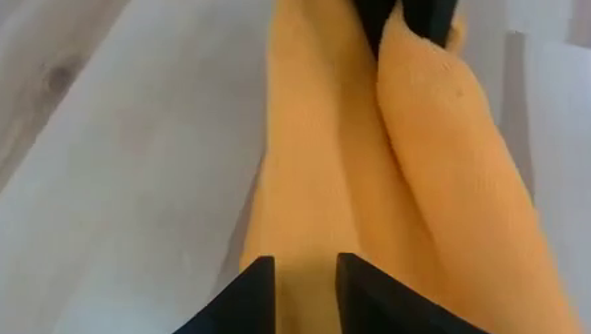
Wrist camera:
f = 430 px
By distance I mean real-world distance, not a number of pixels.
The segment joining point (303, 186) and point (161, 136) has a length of 3 inches.
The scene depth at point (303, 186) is 5 inches.
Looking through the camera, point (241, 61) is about 8 inches away.
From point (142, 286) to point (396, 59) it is 4 inches.
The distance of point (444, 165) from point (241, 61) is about 4 inches.
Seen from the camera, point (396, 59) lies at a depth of 6 inches.
